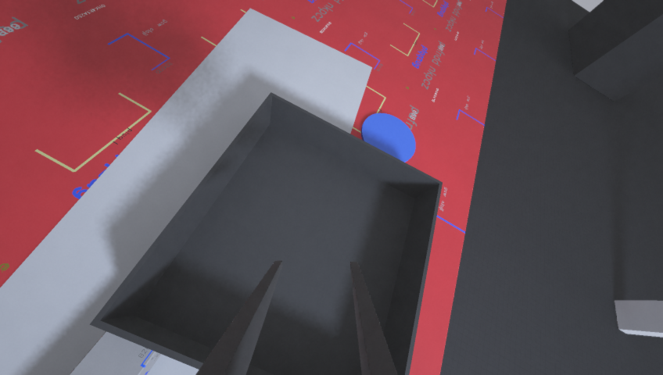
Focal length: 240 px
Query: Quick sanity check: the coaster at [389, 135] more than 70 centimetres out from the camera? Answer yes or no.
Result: No
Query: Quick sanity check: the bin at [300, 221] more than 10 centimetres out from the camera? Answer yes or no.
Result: Yes
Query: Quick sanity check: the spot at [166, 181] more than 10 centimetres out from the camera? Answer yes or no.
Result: Yes
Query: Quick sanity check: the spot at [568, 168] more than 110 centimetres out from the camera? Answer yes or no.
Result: Yes
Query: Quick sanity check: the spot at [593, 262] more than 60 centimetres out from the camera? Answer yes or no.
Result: Yes
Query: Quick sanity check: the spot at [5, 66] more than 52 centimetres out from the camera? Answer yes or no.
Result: No
